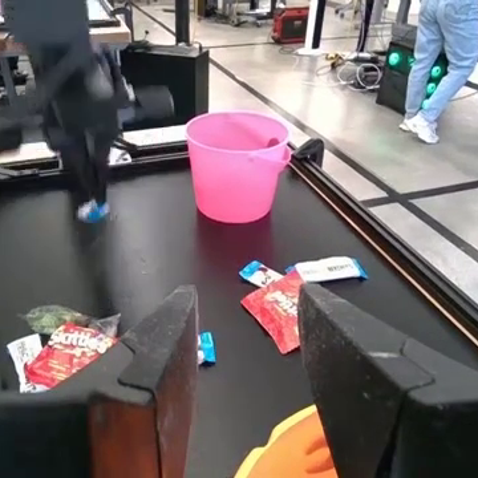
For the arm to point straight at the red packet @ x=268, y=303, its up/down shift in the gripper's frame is 17.8 centimetres down.
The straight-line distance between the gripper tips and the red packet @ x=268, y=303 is 36.6 centimetres.
